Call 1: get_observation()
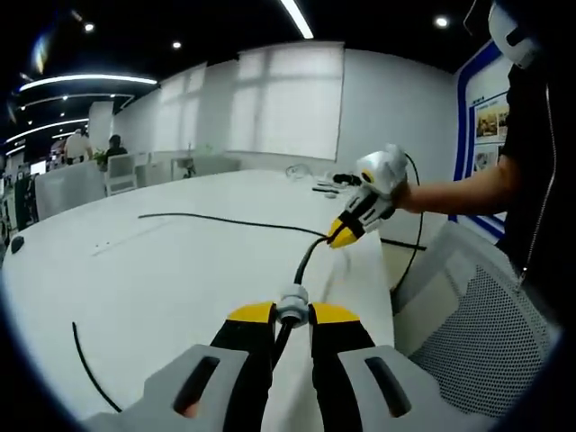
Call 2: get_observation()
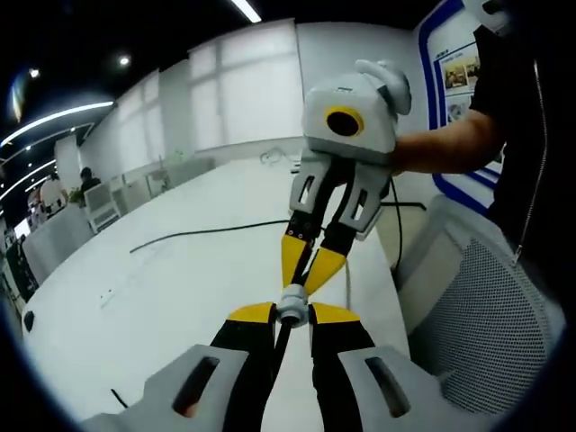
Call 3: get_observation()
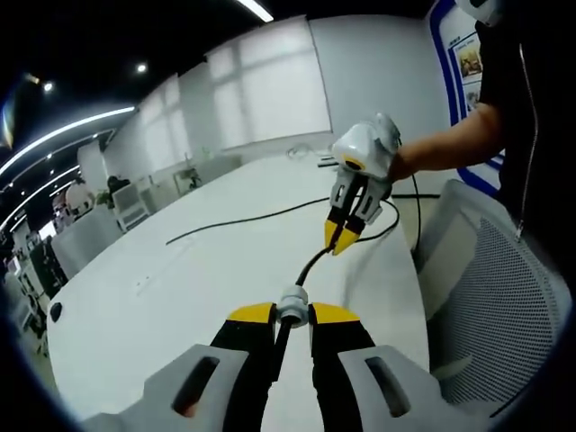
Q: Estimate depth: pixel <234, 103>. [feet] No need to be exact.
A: 8
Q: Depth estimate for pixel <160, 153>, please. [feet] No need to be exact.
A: 10
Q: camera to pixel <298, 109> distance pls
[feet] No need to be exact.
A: 7
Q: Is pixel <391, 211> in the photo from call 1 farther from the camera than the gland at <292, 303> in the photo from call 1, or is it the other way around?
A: pixel <391, 211> in the photo from call 1
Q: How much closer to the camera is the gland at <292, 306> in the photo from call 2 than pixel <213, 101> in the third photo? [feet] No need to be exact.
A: 7
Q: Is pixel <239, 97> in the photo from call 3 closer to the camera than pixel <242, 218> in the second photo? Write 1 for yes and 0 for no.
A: 0
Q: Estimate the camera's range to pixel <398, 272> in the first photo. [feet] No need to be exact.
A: 6
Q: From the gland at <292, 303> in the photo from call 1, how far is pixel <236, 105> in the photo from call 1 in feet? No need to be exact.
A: 10
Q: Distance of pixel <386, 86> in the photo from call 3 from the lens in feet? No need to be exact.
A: 5
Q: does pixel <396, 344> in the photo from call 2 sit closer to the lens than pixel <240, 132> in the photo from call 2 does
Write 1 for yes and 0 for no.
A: 1
